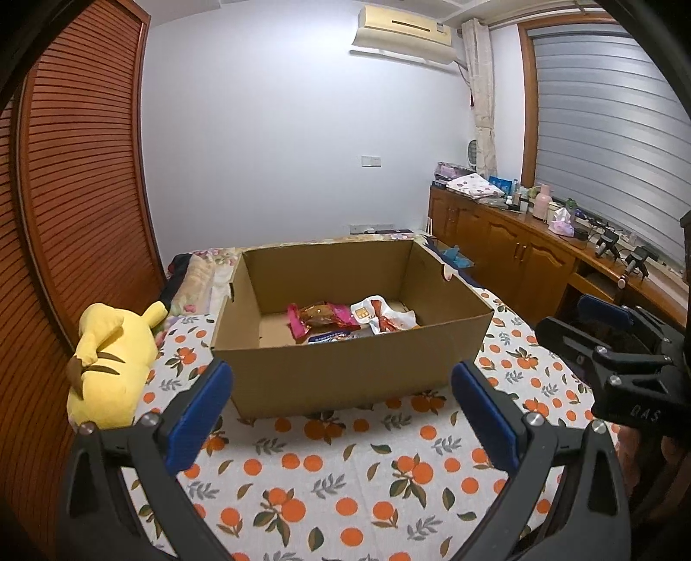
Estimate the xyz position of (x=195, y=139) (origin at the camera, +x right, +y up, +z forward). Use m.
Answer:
(-1.143, 1.143, 1.592)

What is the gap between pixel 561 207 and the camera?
1094 millimetres

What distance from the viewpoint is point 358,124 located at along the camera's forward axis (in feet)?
6.10

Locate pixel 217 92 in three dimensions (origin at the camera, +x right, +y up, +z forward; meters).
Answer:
(-0.956, 1.476, 1.445)

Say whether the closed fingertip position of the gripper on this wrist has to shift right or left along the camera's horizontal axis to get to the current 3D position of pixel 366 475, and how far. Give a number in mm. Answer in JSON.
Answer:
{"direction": "right", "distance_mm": 25}

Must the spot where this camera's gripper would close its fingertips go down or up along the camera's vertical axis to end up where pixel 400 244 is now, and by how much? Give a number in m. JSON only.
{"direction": "up", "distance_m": 0.110}

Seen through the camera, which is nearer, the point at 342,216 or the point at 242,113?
the point at 242,113

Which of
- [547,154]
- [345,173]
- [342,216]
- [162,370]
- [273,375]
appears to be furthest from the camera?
[342,216]

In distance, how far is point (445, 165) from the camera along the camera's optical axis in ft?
6.74

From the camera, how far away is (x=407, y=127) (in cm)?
194.3

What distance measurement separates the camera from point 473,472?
214 mm

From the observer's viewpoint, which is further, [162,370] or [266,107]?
[266,107]

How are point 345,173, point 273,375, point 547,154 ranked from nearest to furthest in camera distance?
point 273,375
point 547,154
point 345,173

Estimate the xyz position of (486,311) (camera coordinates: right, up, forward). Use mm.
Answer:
(173, -30, 286)

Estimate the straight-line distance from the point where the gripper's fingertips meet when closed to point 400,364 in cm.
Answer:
16.6

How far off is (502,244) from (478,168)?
0.80m

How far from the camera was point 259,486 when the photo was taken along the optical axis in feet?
0.68

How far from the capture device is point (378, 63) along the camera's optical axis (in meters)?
1.60

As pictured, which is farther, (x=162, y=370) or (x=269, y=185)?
(x=269, y=185)

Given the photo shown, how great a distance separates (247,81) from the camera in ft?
4.81

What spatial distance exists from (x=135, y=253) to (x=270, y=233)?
1.34m

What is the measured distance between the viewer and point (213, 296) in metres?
0.99

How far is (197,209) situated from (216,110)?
0.83m

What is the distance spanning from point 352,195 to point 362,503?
2210 mm

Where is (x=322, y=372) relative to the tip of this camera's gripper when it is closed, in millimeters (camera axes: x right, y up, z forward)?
(-20, -50, 123)

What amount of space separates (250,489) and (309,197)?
2119 mm

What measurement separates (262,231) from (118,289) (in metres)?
1.49
